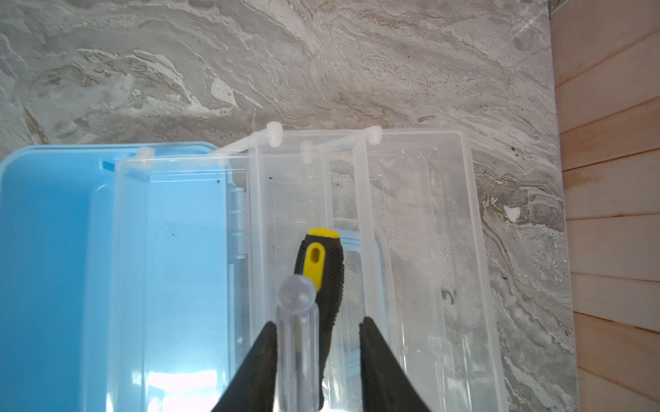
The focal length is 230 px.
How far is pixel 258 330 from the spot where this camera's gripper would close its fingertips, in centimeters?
13.0

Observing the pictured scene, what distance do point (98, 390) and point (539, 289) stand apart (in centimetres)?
45.8

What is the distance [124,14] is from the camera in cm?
25.5

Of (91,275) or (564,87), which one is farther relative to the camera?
(564,87)

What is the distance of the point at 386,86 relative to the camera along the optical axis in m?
0.276

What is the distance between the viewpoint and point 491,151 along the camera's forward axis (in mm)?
279

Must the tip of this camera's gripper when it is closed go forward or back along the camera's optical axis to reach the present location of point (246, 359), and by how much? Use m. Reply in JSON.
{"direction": "back", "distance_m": 0.023}

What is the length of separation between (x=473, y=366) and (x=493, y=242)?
12.7 centimetres

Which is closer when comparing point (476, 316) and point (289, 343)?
point (289, 343)

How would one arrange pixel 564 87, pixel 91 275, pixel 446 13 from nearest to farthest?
pixel 91 275 → pixel 446 13 → pixel 564 87

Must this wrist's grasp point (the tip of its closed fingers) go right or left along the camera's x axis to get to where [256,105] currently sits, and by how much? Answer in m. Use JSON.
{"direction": "left", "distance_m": 0.062}

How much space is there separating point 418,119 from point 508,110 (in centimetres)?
12.2

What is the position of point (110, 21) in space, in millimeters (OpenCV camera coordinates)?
(-222, -186, 252)

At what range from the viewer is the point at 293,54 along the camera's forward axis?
0.269 meters

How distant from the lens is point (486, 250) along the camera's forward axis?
0.859 ft

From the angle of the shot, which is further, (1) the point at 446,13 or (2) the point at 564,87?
(2) the point at 564,87

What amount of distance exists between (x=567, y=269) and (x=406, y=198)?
20.7 cm

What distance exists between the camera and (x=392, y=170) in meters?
0.263

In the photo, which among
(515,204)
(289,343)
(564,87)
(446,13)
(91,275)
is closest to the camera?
(289,343)

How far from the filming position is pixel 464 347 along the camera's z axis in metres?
0.245

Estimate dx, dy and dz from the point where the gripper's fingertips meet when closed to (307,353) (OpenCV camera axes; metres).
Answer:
(-0.002, 0.011, 0.006)

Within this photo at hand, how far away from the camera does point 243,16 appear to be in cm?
26.9

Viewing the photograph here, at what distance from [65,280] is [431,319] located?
0.345 meters

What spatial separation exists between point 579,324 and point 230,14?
57.8 cm

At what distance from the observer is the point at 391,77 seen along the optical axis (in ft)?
0.914

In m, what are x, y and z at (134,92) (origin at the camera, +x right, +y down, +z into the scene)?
(-0.190, -0.109, 0.245)

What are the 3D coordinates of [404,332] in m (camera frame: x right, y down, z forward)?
(0.095, 0.128, 0.241)
